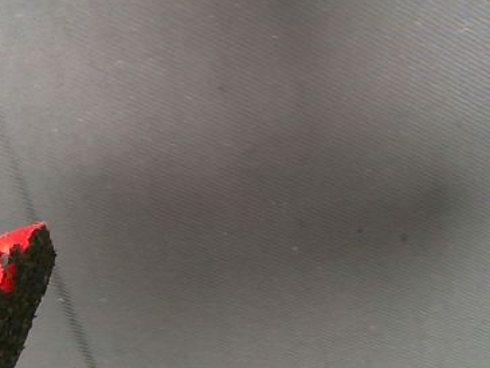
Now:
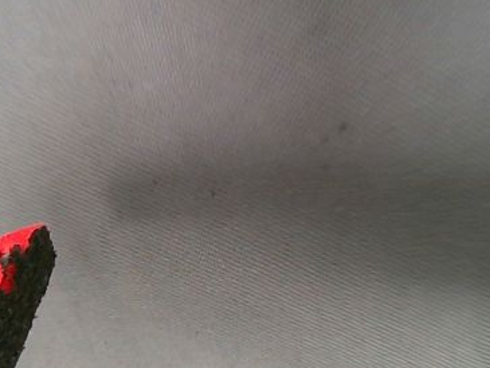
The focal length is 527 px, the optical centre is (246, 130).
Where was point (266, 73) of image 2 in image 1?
out of view
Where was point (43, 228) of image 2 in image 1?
on the gripper
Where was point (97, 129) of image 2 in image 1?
out of view
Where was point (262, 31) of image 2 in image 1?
out of view
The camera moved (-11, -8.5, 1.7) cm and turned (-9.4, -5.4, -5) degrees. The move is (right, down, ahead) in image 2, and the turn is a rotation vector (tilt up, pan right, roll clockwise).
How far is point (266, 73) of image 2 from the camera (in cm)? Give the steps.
Same point in image 1: out of view, so can't triangulate
Depth ≈ 9.5 cm
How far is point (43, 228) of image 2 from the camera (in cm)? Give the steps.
Same point in image 1: it moves with the camera, so can't triangulate
Depth ≈ 10.0 cm
